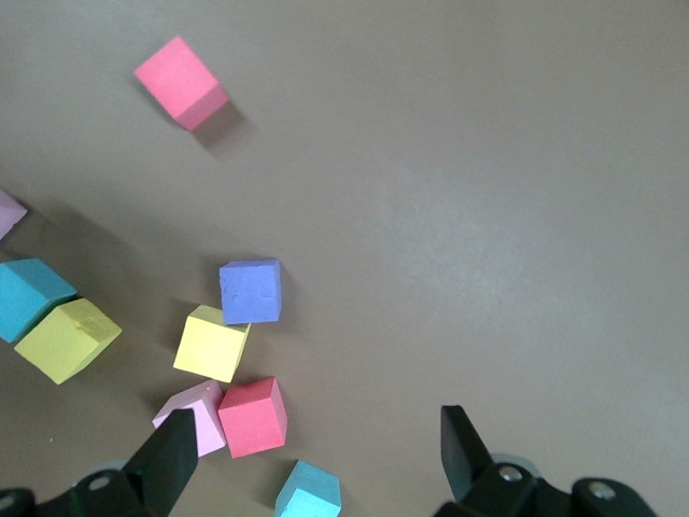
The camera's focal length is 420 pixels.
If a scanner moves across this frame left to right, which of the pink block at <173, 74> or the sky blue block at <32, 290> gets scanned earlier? the sky blue block
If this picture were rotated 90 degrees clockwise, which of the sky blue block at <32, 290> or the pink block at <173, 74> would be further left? the sky blue block
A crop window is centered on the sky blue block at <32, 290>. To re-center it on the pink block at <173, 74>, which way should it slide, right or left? right
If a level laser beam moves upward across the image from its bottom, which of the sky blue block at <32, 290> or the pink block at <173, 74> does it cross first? the sky blue block
